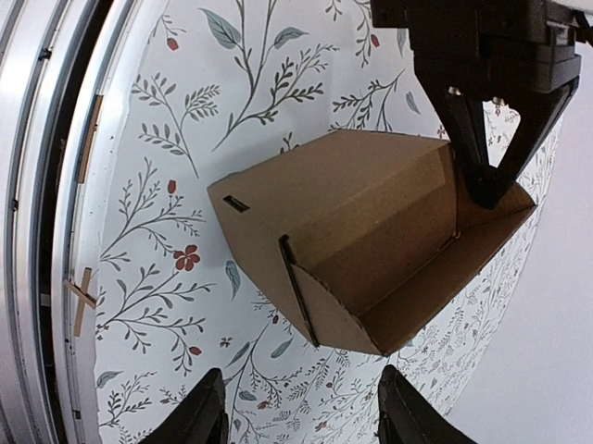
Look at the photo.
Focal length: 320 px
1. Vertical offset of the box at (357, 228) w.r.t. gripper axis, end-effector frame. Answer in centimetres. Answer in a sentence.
Offset is 3.1 cm up.
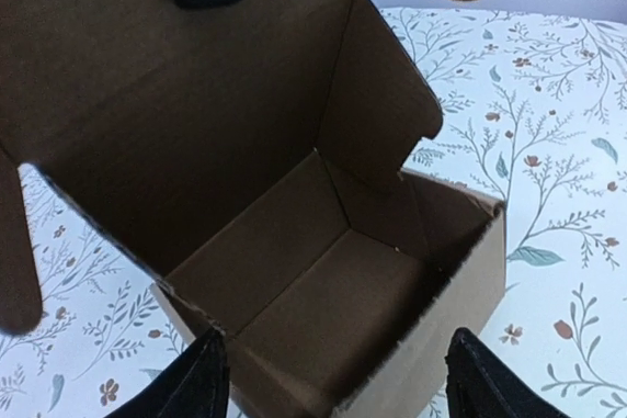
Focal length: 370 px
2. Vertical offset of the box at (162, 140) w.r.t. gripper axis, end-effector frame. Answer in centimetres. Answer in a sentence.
Offset is 5.5 cm up.
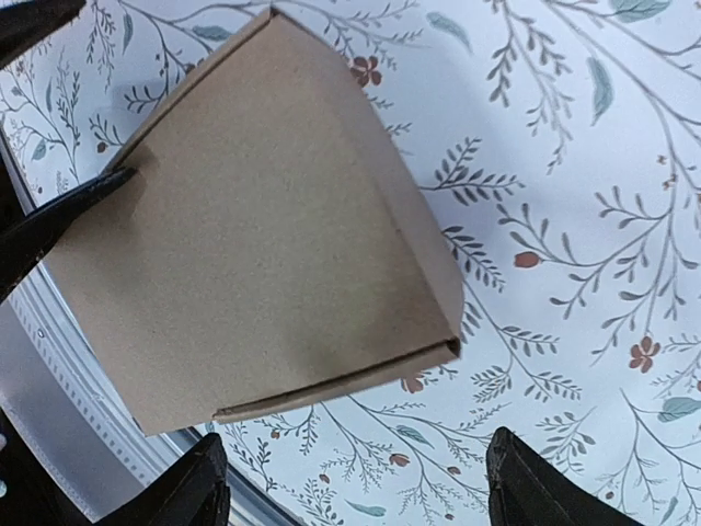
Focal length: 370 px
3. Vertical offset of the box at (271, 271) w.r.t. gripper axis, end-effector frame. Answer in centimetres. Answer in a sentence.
Offset is 3.9 cm up.
